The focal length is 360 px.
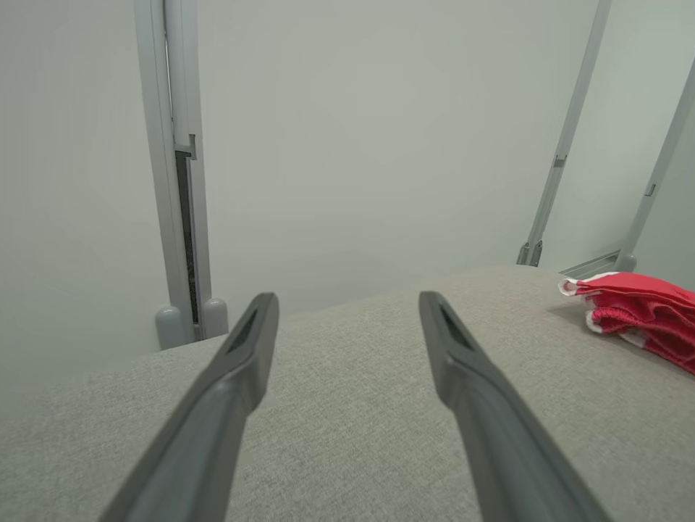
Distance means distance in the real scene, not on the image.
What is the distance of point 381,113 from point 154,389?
582 mm

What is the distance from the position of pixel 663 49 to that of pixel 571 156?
52.3 cm

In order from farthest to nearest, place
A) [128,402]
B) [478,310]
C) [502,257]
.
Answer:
[502,257]
[478,310]
[128,402]

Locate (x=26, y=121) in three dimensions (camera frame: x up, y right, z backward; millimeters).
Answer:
(160, -369, -407)

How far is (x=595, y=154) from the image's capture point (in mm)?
1133

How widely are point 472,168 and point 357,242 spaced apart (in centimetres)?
34.7

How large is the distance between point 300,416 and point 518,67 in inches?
35.14

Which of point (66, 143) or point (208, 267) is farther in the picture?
point (208, 267)

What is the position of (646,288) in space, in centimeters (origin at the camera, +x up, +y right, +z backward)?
(-2.5, 27.6, -31.4)

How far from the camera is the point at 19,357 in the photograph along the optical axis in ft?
1.596

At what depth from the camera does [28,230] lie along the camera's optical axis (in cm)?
44.5

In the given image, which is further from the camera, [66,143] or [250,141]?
[250,141]

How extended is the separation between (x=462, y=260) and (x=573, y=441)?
790mm

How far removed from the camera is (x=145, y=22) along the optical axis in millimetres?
437

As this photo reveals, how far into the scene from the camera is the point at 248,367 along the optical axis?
0.252ft

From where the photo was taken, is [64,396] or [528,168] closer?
[64,396]

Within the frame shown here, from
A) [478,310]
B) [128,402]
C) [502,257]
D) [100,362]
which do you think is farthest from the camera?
[502,257]

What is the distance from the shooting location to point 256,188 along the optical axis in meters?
0.586

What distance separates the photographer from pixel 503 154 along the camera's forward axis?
2.922 feet

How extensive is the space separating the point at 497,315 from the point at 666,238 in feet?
3.037

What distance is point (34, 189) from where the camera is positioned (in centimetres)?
43.4

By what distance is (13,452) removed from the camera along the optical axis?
0.616ft

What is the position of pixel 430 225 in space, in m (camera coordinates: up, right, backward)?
(0.085, 0.196, -0.845)
